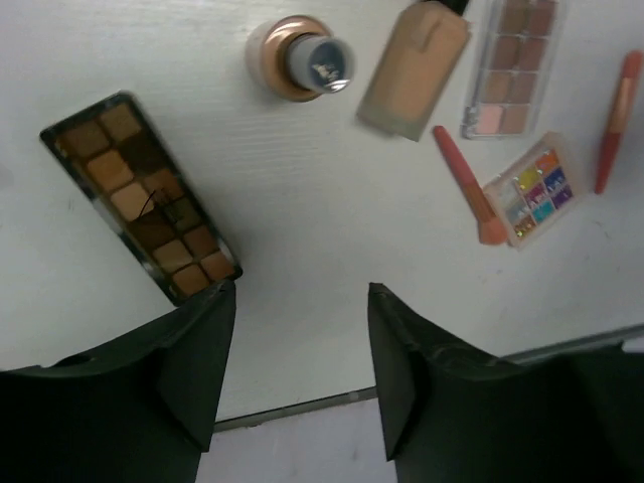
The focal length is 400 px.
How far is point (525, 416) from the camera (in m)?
0.04
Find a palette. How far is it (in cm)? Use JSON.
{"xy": [108, 146], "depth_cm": 21.3}
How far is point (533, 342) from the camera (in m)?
0.41
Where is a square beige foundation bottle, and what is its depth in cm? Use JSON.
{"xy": [430, 35], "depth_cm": 21.1}
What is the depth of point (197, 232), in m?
0.25
